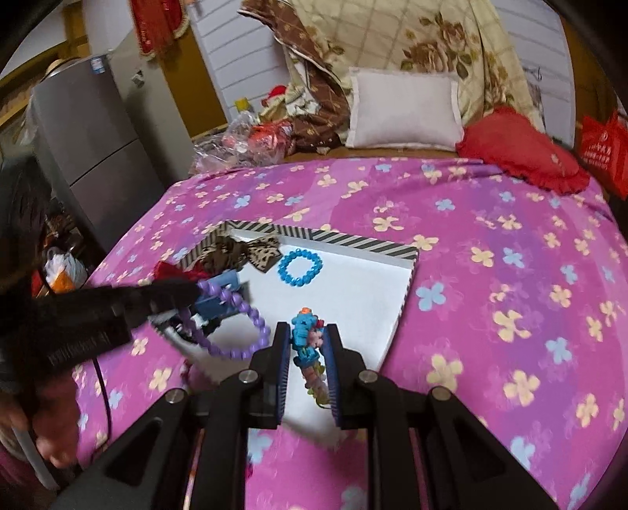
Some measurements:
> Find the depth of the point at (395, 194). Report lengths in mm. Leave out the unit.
381
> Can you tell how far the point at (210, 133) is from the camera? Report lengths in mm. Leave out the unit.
874
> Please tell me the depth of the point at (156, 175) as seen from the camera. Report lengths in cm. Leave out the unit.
124
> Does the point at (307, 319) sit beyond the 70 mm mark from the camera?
yes
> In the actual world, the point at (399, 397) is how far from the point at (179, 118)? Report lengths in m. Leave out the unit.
1.72
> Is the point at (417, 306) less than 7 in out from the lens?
no
